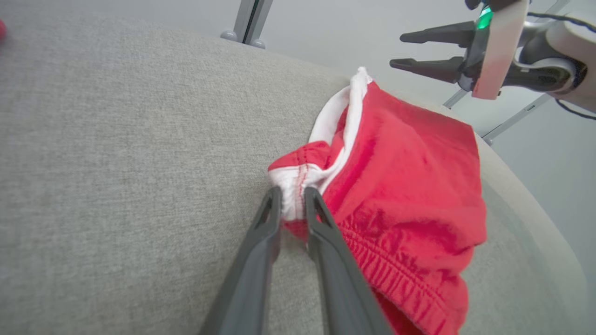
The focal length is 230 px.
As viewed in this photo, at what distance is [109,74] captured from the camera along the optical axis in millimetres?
134

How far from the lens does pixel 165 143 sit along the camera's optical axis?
0.405ft

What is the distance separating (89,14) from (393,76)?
0.86 metres

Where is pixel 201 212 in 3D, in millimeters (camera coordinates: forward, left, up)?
(111, 47, -16)

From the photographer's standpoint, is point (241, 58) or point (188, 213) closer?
point (188, 213)

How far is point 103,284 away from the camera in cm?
7.9

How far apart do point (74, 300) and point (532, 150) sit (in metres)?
1.40

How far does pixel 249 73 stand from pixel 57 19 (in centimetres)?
14.2

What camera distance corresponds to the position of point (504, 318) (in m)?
0.19

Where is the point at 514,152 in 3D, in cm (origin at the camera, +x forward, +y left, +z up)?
(99.9, -97.8, 12.4)

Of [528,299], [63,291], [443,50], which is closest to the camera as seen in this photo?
[63,291]

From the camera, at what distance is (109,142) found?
109 millimetres

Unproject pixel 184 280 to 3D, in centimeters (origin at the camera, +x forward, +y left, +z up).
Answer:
(9.2, 4.6, -4.1)

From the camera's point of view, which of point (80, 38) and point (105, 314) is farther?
point (80, 38)

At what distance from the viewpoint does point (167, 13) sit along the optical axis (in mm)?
442

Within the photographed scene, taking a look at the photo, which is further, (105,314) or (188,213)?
(188,213)

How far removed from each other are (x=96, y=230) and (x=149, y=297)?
3.4cm

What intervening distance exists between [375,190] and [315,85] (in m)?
0.17

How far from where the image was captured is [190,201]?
0.11 meters

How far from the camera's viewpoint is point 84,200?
3.55 inches

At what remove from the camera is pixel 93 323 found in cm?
7.2

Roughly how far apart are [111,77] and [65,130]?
5.1cm

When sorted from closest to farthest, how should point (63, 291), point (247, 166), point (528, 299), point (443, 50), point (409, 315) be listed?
point (63, 291), point (409, 315), point (247, 166), point (528, 299), point (443, 50)
